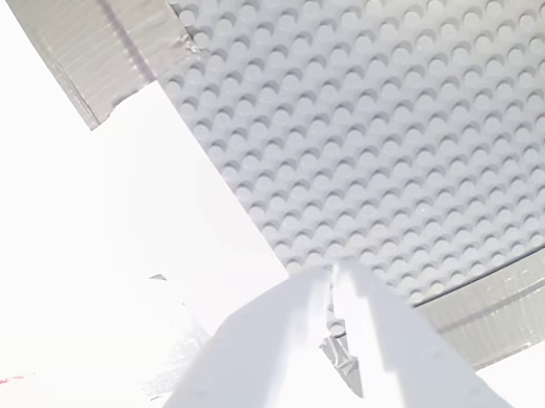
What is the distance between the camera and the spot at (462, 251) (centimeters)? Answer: 18.9 cm
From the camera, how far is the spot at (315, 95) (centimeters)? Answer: 16.8 cm
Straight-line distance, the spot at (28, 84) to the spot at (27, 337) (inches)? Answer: 5.0 in
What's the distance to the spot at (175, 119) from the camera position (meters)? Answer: 0.178 m
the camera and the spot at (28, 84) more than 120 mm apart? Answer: yes
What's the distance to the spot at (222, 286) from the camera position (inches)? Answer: 8.1 in
